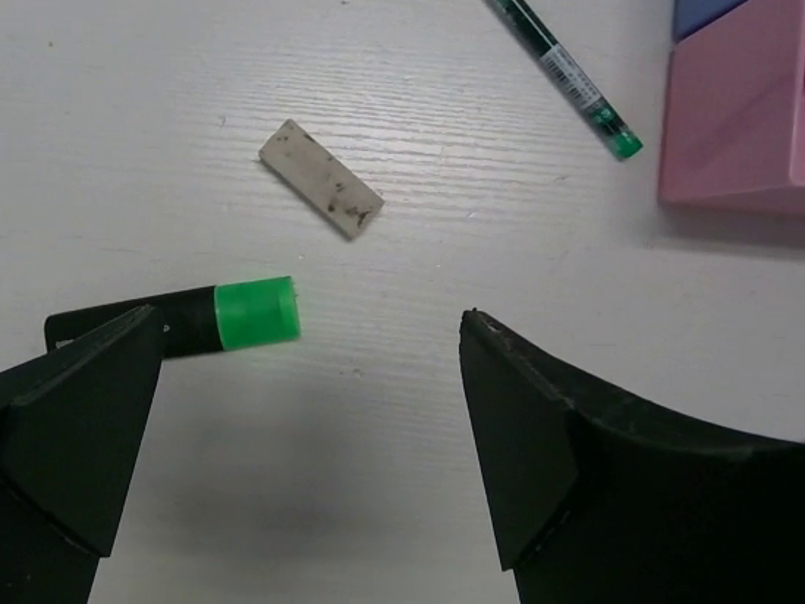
1. Estimate depth: the green cap near <257, 311>. Use cm. Just the number.
23.6
2. The dirty whitish eraser: how long? Use cm. Just the number.
5.3
3. In the real world, how wide is the dirty whitish eraser? Use cm. Just the number.
2.1
4. What's the actual width across the green cap near <257, 311>? Use cm. Just the number.
3.3
5. What's the depth of the dirty whitish eraser in this frame? Use cm. Just the number.
23.9
